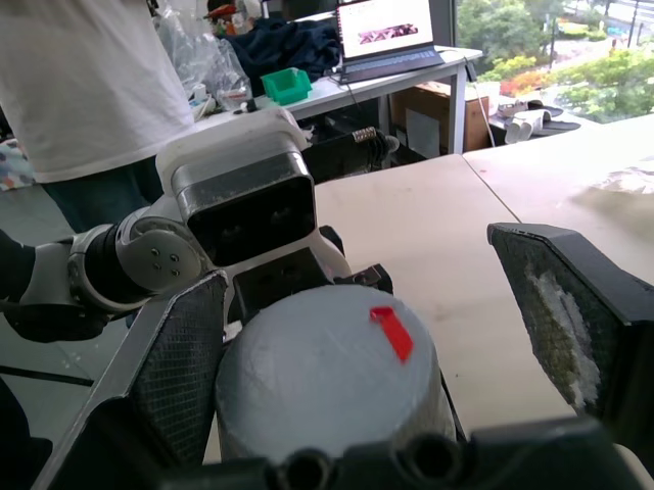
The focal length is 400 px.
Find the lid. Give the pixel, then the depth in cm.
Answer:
(329, 352), 8.8 cm

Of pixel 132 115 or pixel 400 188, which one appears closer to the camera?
pixel 400 188

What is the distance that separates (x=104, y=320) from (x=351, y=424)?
267 millimetres

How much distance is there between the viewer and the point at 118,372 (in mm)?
63

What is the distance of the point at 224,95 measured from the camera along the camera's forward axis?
139.0 cm

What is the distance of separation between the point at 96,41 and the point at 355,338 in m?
1.092

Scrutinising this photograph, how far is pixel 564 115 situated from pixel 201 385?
5.366 feet

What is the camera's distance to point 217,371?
8.5 cm

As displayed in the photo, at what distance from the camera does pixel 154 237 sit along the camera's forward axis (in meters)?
0.232

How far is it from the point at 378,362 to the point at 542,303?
35mm

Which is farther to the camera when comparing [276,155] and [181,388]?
[276,155]

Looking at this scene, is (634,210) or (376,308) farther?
(634,210)

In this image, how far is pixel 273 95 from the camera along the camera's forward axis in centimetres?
130.6

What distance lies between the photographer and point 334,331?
0.091 meters

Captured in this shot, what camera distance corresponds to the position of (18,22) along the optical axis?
84.3 cm

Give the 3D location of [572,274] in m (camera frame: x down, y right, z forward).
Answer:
(0.005, 0.043, 0.068)

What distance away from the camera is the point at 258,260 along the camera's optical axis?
0.464ft

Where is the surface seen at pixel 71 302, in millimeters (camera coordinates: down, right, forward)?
(40, -170, 267)
